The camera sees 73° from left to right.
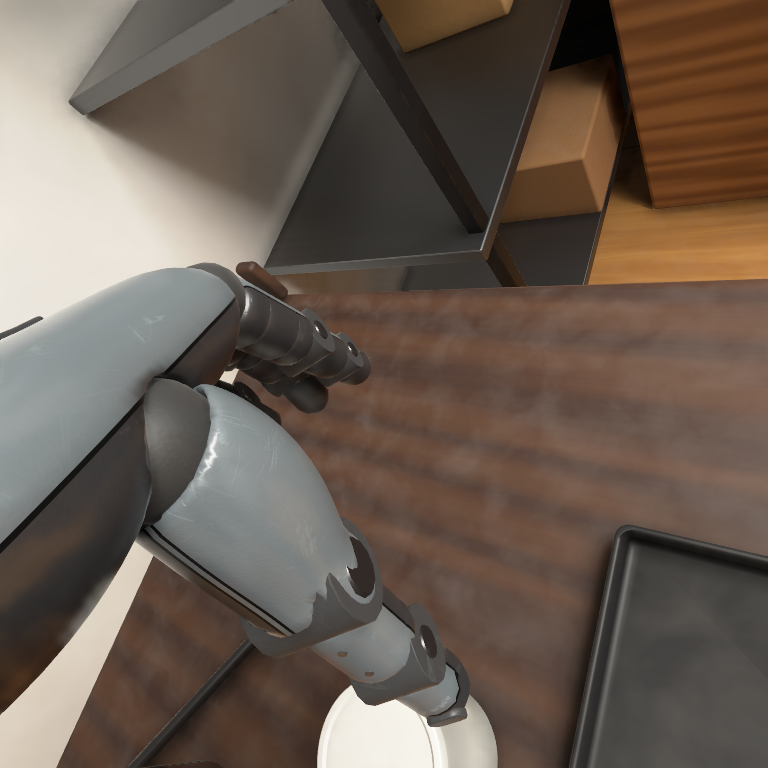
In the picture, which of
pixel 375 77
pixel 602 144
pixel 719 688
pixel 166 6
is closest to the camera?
pixel 719 688

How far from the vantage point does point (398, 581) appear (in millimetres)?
484

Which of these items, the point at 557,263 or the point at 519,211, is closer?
the point at 557,263

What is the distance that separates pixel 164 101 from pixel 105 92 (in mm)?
188

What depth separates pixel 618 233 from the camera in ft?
4.659

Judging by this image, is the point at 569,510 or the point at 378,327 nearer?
the point at 569,510

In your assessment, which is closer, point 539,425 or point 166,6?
point 539,425

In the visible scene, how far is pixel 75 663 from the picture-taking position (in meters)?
0.874

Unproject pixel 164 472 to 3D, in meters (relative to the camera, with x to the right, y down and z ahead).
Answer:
(-0.034, 0.014, 0.079)

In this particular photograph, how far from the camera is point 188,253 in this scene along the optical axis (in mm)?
972

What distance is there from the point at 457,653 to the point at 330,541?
38.8 cm

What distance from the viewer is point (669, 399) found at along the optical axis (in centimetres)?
42.6

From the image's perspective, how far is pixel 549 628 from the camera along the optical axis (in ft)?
1.312

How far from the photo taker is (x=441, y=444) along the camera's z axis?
0.525 m

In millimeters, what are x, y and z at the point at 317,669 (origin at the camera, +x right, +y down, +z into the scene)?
(-63, 270, 489)

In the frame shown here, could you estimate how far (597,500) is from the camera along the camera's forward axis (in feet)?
1.384

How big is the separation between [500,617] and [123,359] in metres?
0.417

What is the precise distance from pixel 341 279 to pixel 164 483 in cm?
125.7

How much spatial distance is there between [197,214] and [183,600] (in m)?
0.691

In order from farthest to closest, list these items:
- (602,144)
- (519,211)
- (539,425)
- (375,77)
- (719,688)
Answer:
(519,211) > (602,144) > (375,77) > (539,425) > (719,688)

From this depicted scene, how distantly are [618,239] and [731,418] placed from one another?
3.810ft

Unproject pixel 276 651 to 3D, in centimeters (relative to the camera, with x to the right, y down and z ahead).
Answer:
(-2.2, 5.4, 10.5)

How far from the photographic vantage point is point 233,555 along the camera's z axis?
0.086m
